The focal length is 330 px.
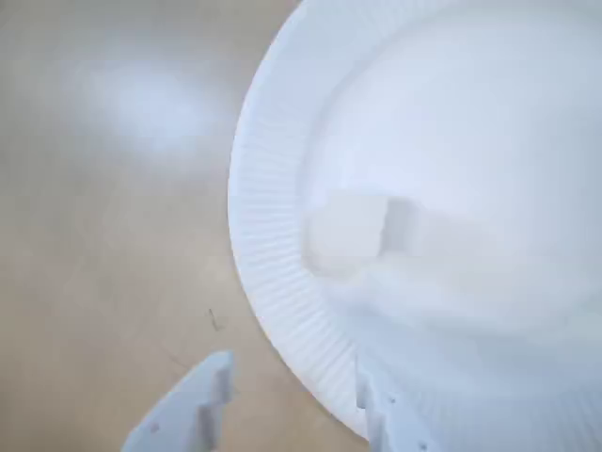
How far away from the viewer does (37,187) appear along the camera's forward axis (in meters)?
0.216

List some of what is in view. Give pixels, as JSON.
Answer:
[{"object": "plate", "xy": [268, 188]}]

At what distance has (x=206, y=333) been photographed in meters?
0.183

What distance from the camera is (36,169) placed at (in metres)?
0.215

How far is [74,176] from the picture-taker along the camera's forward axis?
0.207 metres

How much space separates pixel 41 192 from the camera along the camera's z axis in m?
0.215

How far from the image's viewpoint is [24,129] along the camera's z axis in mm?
217

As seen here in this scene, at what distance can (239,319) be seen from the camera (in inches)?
6.93

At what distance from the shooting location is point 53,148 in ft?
0.693
